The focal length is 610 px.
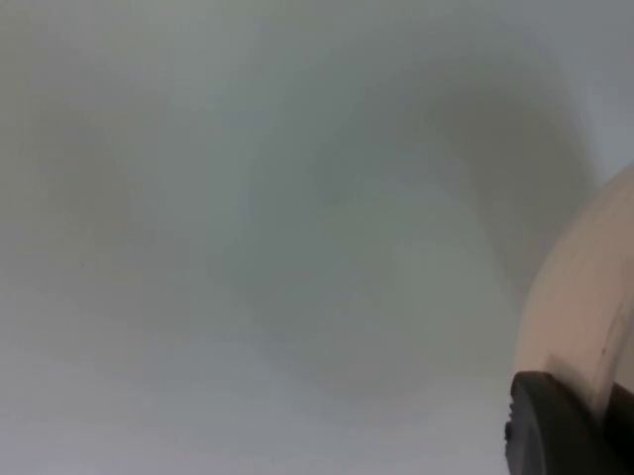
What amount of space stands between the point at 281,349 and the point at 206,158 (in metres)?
0.078

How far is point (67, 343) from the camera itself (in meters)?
0.221

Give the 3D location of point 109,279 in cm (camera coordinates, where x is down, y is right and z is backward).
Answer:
(1.1, -7.7, -22.3)

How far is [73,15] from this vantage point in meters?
0.218

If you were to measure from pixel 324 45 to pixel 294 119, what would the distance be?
0.031 m

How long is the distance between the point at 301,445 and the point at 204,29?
16.2cm

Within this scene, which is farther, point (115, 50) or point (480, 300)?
point (480, 300)

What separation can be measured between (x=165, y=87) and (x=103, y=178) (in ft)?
0.132

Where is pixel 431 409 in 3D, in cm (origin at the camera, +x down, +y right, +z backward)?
(6.5, 4.4, -24.5)

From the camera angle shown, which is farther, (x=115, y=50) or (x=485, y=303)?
(x=485, y=303)

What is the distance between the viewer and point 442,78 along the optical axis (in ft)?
0.790

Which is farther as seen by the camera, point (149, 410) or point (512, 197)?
point (512, 197)

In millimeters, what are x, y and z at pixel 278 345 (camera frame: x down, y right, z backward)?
(38, -16, -234)

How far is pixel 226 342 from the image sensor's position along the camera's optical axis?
0.230 meters

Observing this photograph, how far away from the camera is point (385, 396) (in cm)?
24.1

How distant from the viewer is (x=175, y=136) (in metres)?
0.225

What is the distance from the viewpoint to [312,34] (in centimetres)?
23.2

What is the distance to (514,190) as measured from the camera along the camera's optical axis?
0.811ft

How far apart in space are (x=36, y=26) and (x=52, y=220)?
0.225ft

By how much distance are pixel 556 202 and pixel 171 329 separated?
0.161 meters

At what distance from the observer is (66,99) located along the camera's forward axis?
218 millimetres
